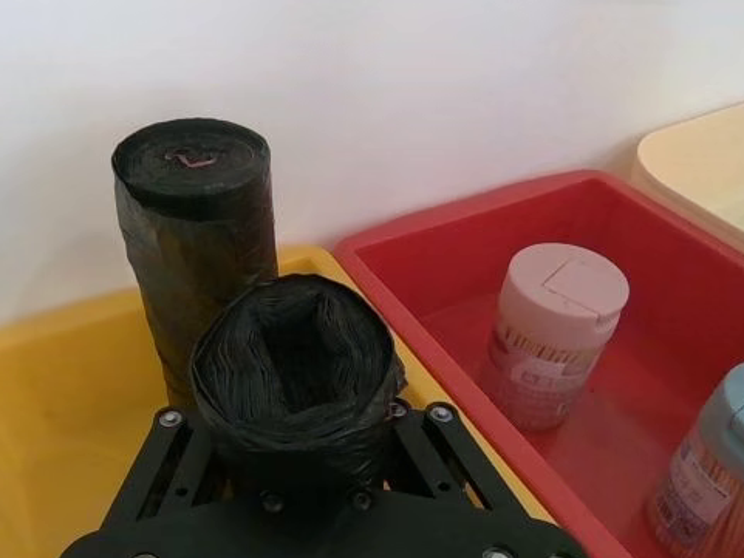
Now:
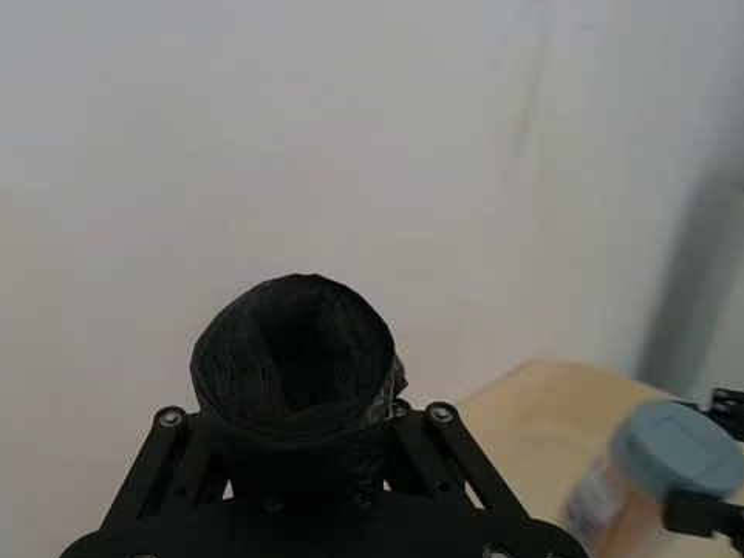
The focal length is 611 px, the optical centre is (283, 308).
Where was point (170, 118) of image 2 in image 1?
out of view
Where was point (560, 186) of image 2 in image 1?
out of view
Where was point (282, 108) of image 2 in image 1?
out of view
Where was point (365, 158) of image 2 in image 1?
out of view
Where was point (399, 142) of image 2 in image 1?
out of view
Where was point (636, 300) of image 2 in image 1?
out of view
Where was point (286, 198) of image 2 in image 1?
out of view
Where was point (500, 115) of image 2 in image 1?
out of view
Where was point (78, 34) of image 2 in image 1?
out of view
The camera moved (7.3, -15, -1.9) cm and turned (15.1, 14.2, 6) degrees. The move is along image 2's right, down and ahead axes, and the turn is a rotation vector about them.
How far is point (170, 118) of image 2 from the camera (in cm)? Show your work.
Same point in image 1: out of view, so can't triangulate
Depth ≈ 26.6 cm
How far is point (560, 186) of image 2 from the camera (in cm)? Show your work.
Same point in image 1: out of view, so can't triangulate
Depth ≈ 55.4 cm
